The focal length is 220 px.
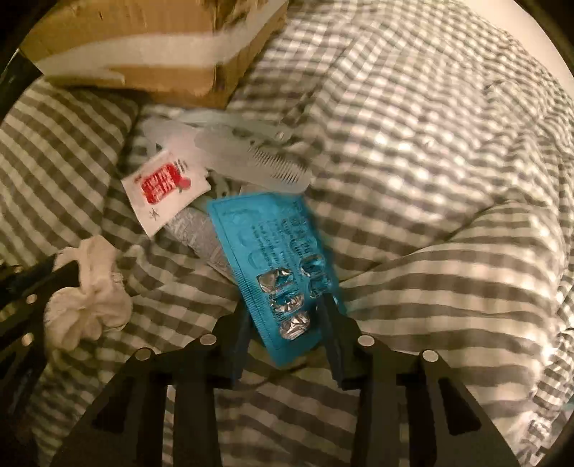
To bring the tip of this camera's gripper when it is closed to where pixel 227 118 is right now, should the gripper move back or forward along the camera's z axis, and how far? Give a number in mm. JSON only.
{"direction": "forward", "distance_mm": 32}

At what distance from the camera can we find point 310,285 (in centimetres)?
12.9

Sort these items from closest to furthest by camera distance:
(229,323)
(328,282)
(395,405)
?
1. (395,405)
2. (229,323)
3. (328,282)

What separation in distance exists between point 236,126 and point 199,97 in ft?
0.14

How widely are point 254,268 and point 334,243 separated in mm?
58

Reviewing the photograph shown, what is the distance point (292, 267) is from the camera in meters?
0.13

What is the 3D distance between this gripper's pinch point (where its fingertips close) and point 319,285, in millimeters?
21

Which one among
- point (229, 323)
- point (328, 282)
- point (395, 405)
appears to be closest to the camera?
point (395, 405)

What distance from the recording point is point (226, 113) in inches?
6.38

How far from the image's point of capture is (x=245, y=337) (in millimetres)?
88

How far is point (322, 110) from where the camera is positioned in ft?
0.50

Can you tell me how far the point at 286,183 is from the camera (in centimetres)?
15.1

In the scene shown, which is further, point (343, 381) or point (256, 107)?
point (256, 107)

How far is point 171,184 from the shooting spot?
0.15 metres

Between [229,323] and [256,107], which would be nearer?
[229,323]

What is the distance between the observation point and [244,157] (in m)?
0.16

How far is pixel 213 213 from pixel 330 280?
8.1 centimetres

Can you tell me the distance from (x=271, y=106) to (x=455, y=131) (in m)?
0.17

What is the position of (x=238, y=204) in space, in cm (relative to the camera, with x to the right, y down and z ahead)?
(-2.8, -1.9, 12.3)

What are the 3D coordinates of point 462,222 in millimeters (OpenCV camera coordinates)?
(137, -13, 132)

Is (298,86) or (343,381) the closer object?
(343,381)

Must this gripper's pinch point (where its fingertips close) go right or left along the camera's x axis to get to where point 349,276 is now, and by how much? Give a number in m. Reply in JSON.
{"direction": "right", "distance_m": 0.040}

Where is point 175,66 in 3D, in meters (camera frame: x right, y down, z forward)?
(-0.077, -0.119, 0.103)

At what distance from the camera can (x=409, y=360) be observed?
0.216 ft

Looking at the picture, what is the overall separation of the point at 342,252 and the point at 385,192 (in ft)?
0.18

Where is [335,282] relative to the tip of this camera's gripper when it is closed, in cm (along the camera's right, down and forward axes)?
(3.0, -0.9, 0.7)
